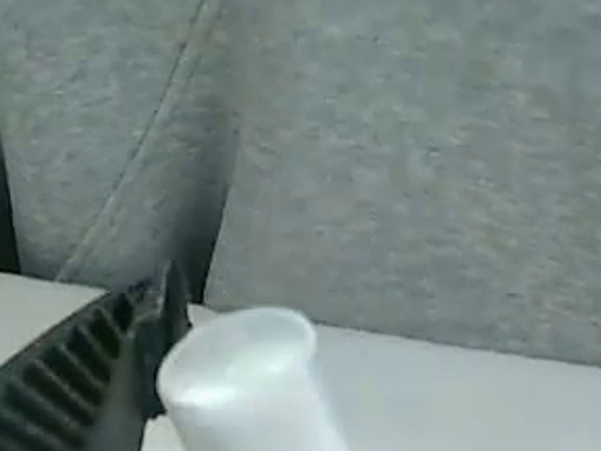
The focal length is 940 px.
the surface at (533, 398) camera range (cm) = 32.8
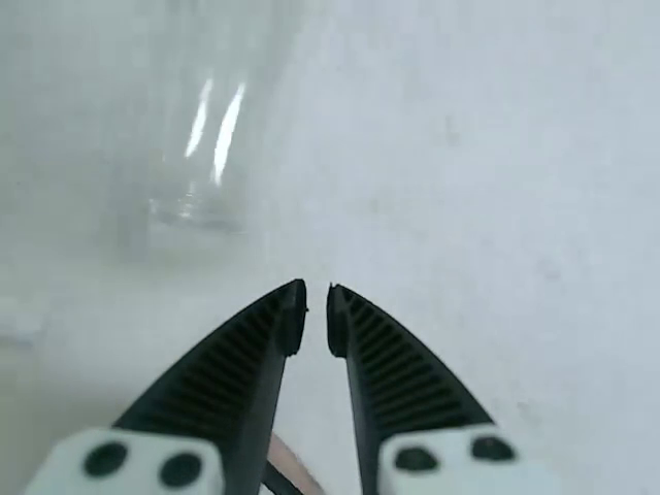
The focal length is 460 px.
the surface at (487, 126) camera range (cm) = 18.8
